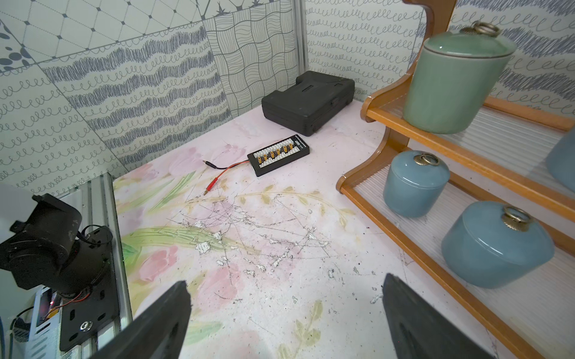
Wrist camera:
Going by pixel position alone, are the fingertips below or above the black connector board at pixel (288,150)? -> below
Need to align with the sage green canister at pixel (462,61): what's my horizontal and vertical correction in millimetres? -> 173 to the right / 93 up
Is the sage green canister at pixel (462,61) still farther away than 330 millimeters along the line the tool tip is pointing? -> no
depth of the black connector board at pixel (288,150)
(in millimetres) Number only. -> 490
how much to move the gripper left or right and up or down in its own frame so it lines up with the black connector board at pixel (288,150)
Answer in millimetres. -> 5 to the right / 79 down
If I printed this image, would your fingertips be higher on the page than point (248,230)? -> no
